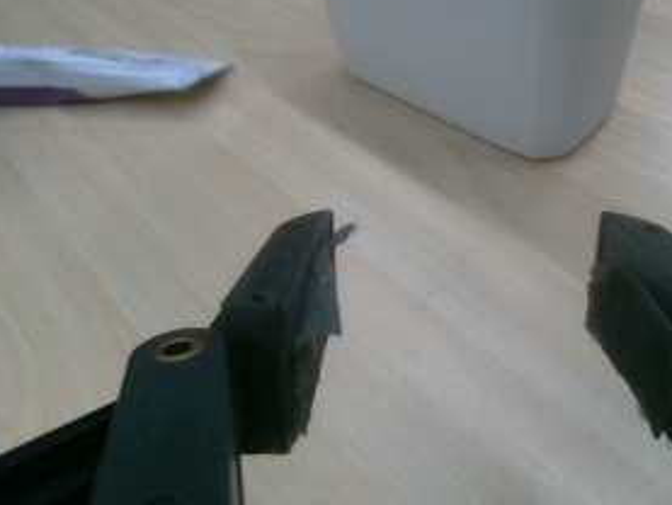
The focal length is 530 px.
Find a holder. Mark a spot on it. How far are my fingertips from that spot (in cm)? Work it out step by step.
Where the fingertips would meet: at (458, 244), depth ≈ 11.2 cm
Holder: at (486, 32), depth ≈ 20.1 cm
Forward = object depth − fingertip depth = 20.1 − 11.2 = 8.9 cm
Right of the fingertips ≈ 1.8 cm
Down from the fingertips ≈ -7.5 cm
Total distance = √(forward² + right² + down²) = √(8.9² + 1.8² + (-7.5)²) = 11.8 cm
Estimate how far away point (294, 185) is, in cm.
23.9
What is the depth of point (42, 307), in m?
0.21
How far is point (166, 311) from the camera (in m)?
0.20
